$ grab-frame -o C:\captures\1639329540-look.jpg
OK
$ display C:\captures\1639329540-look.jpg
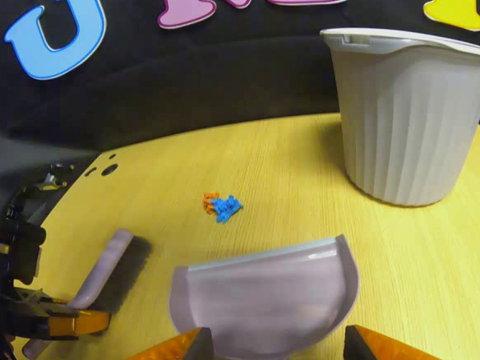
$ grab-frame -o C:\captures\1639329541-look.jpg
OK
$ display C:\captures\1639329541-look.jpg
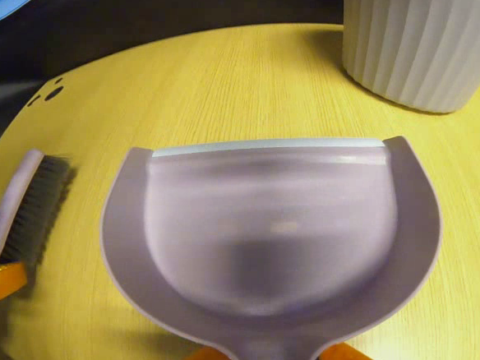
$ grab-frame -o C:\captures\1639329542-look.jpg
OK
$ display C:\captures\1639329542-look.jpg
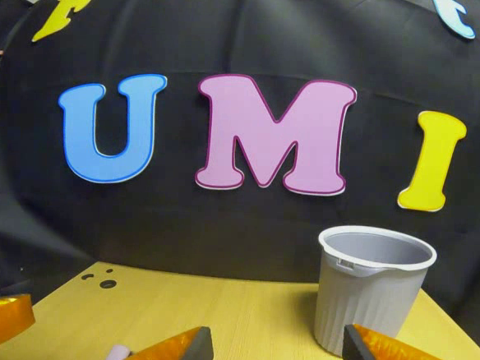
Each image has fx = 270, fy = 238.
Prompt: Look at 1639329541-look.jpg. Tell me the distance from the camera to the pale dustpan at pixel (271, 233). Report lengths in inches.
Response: 6.3in.

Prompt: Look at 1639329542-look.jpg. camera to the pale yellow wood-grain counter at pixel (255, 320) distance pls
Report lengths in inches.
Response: 19.6in.

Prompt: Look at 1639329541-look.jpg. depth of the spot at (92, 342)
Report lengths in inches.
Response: 6.1in.

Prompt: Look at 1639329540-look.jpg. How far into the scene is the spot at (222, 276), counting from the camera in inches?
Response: 11.1in.

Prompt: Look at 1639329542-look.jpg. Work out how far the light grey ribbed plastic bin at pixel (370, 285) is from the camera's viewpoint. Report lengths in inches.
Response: 12.5in.

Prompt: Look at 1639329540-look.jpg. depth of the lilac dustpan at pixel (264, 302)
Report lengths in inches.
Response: 9.6in.

